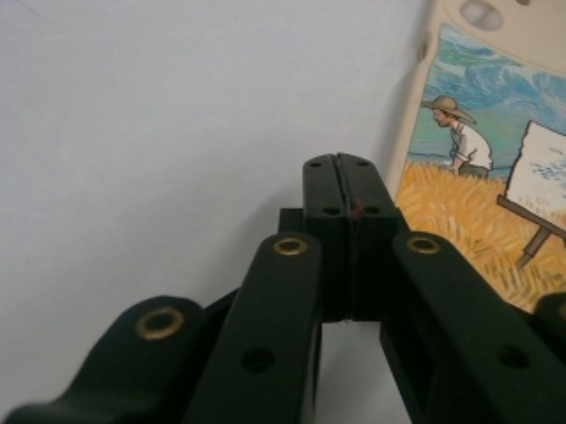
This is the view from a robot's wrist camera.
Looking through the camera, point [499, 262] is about 3.9 in away.
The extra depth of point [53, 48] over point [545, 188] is 1.0 in.
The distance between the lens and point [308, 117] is 5.3 in.
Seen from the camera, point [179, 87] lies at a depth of 5.4 in.
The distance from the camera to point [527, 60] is 5.7 in.
